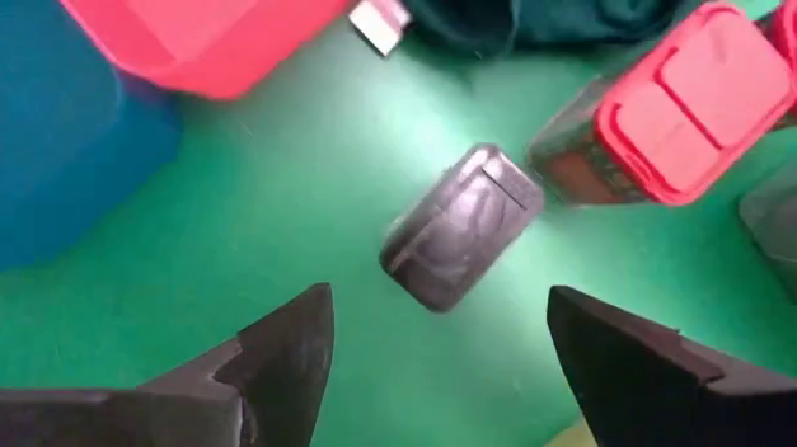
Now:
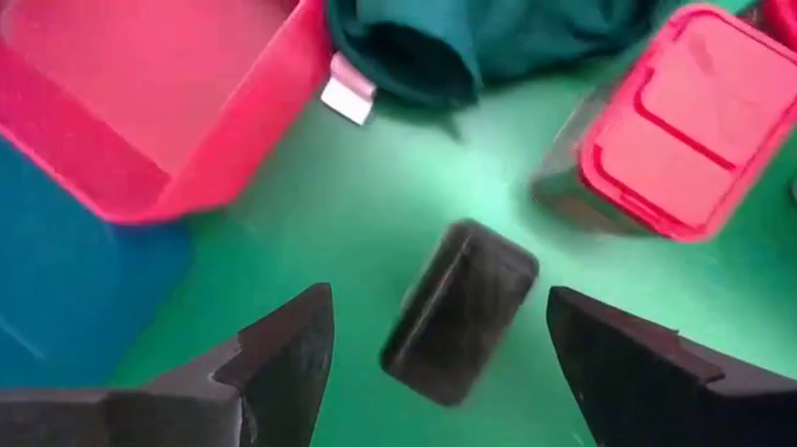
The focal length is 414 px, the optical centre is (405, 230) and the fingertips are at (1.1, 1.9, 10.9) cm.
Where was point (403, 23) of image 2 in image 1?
out of view
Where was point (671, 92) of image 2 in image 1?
[687, 71]
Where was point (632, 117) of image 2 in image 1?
[650, 86]
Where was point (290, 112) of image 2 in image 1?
[317, 22]
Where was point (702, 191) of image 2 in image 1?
[693, 162]
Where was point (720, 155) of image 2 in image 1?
[713, 135]
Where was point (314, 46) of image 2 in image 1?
out of view
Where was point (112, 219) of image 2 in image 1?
[123, 66]
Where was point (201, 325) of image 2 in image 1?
[173, 222]
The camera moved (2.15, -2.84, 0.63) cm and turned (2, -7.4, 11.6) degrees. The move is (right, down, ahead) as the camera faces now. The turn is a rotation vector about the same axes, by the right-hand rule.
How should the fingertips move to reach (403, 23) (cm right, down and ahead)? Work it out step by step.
Match in image 1: out of view, so can't triangulate
Estimated depth ≈ 13.8 cm
Right of the camera = (x − centre x) × depth ÷ focal length = (403 − 405) × 13.8 ÷ 414 = -0.1 cm
Down from the camera = (y − centre y) × depth ÷ focal length = (23 − 230) × 13.8 ÷ 414 = -6.9 cm
From the fingertips = (right, down, depth) − fingertips = (-0.1, -6.9, 13.8) − (1.1, 1.9, 10.9) = (-1.2, -8.8, 2.9) cm
If I closed now, would that point be between the fingertips? no
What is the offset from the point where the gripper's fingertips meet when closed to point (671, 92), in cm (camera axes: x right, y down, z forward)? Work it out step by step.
Match in image 1: (687, 71)
Lens distortion: small
With the camera's turn undone = (687, 71) rotated by (-2, 7.4, -11.6) degrees = (726, 9)
Shift in y = 9 − 92 = -83 px
Pixels from centre = 9 − 230 = -221 px
Depth = (focal length × move down − pixels from centre × move ahead) ÷ shift = (414 × (-2.84) − (-221) × 0.63) ÷ (-83) = (-1175.76 − (-139.23)) ÷ (-83) = -1036.53 ÷ (-83) = 12.5 cm
Right of the camera = (x − centre x) × depth ÷ focal length = (671 − 405) × 12.5 ÷ 414 = 8.0 cm
Down from the camera = (y − centre y) × depth ÷ focal length = (92 − 230) × 12.5 ÷ 414 = -4.2 cm
From the fingertips = (right, down, depth) − fingertips = (8.0, -4.2, 12.5) − (1.1, 1.9, 10.9) = (6.9, -6.1, 1.6) cm
If I closed now, would that point be between the fingertips? no
